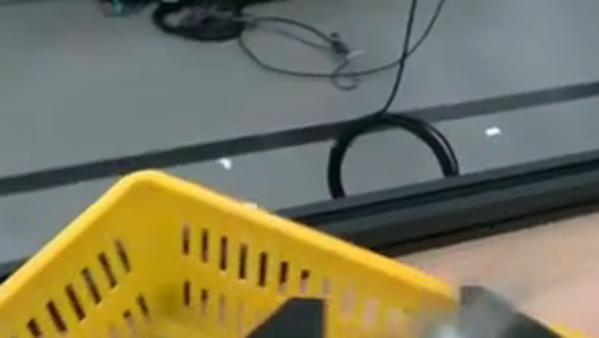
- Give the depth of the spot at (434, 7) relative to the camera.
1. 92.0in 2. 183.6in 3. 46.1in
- 1
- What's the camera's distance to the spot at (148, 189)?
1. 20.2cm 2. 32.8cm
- 1
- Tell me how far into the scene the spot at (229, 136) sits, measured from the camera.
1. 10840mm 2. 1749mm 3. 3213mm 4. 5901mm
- 2
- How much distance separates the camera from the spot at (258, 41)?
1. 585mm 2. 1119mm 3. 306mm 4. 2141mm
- 4
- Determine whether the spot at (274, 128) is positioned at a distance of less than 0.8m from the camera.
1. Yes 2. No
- 2
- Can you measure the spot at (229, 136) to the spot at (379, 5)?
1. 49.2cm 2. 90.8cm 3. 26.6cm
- 2
